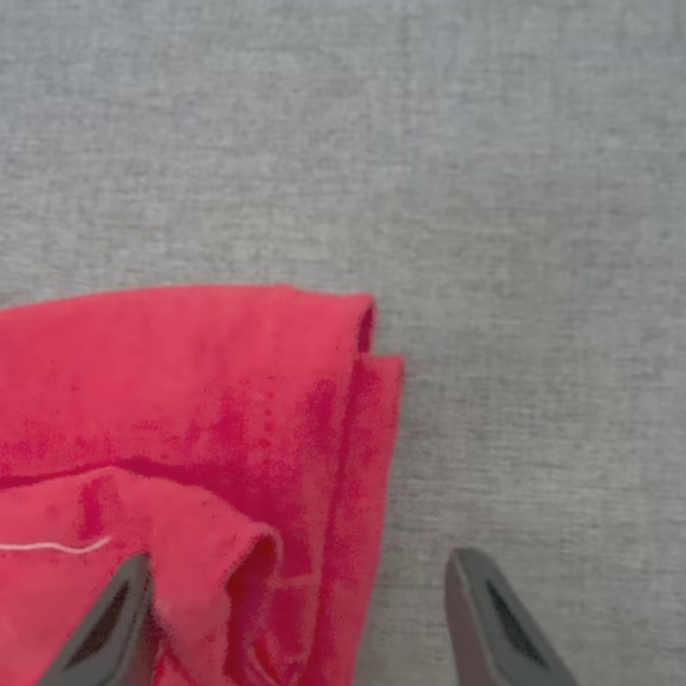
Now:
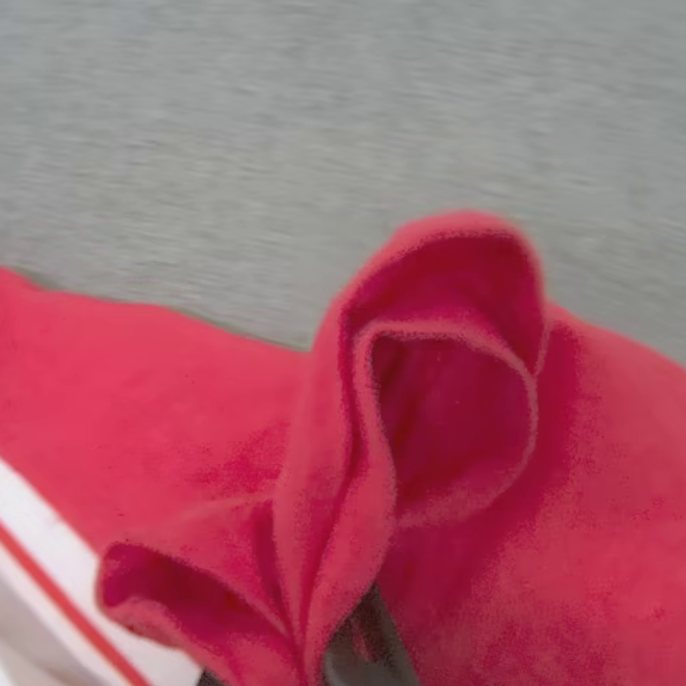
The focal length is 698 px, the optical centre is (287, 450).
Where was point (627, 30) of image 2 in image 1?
out of view
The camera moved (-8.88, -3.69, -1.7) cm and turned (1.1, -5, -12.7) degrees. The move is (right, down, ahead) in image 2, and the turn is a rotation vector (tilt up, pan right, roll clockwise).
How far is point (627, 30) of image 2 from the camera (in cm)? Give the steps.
In image 1: out of view, so can't triangulate
Estimated depth ≈ 18.9 cm
